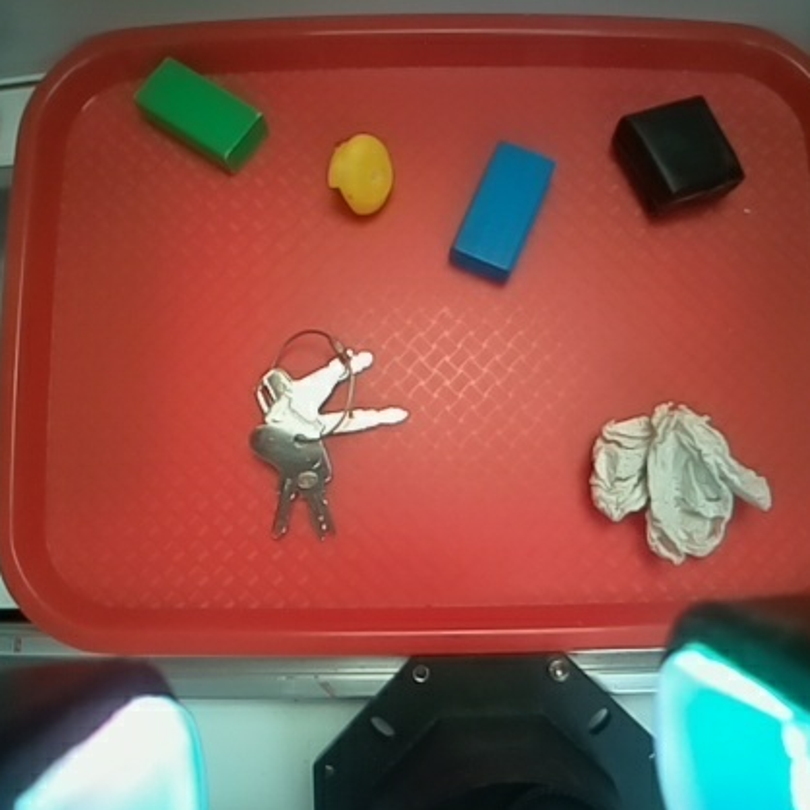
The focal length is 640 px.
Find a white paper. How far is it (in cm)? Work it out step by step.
Pixel: (681, 479)
Edges: (613, 420), (724, 539)
Size in the image = √((724 − 613)² + (539 − 420)²) = 163 px
Actual size ≈ 7.3 cm
Distance from the camera = focal length × actual size ÷ size in the image = 640 × 7.3 ÷ 163 = 28.7 cm
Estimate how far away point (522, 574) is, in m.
0.30
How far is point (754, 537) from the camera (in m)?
0.30
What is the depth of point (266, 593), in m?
0.29
